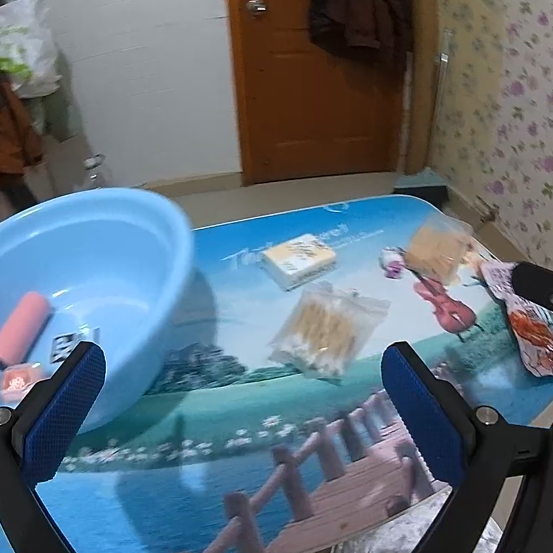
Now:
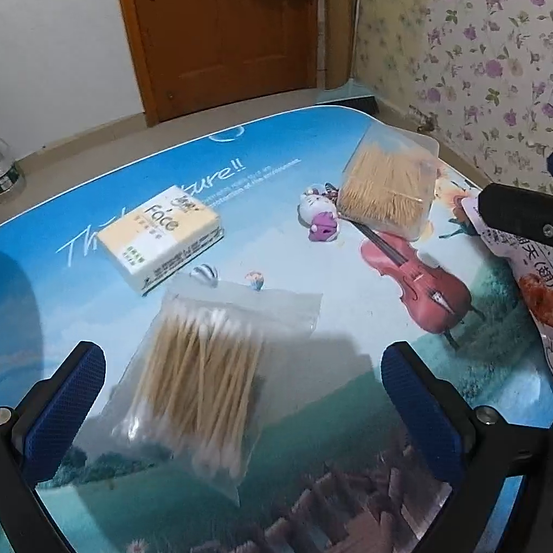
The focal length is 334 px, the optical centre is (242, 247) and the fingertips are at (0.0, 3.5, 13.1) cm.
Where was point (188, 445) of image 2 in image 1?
[318, 356]
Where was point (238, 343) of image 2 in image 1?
[345, 317]
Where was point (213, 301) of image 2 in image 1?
[334, 295]
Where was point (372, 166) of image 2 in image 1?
[426, 238]
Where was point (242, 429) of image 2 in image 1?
[344, 356]
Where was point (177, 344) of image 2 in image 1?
[314, 312]
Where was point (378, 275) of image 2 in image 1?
[422, 299]
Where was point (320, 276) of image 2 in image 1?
[389, 295]
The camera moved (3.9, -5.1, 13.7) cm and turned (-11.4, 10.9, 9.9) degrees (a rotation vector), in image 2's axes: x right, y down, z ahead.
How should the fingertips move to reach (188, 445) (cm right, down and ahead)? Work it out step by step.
Match in image 1: (318, 356)
Lens distortion: too large to triangulate
Depth by eye ~ 11.3 cm
Right of the camera ~ -2.1 cm
Down from the camera ~ 7.8 cm
From the fingertips = (right, down, depth) - fingertips = (-2.1, 7.8, 11.3) - (0.0, 3.5, 13.1) = (-2.1, 4.3, -1.8) cm
Between the fingers? no
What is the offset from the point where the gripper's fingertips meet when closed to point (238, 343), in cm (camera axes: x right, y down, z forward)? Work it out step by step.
Match in image 1: (345, 317)
Lens distortion: small
Without the rotation = (345, 317) rotated by (11.4, -10.9, -9.9) degrees = (282, 236)
Parallax in y = 236 - 343 = -107 px
Pixels from centre = 236 - 247 = -11 px
Depth = (focal length * move down - pixels from centre * move ahead) / parallax = (334 * (-5.1) - (-11) * 13.7) / (-107) = (-1703.4 - (-150.7)) / (-107) = -1552.7 / (-107) = 14.5 cm
Right of the camera = (x - centre x) * depth / focal length = (238 - 242) * 14.5 / 334 = -0.2 cm
Down from the camera = (y - centre y) * depth / focal length = (343 - 247) * 14.5 / 334 = 4.2 cm
From the fingertips = (right, down, depth) - fingertips = (-0.2, 4.2, 14.5) - (0.0, 3.5, 13.1) = (-0.2, 0.7, 1.4) cm
Between the fingers? maybe
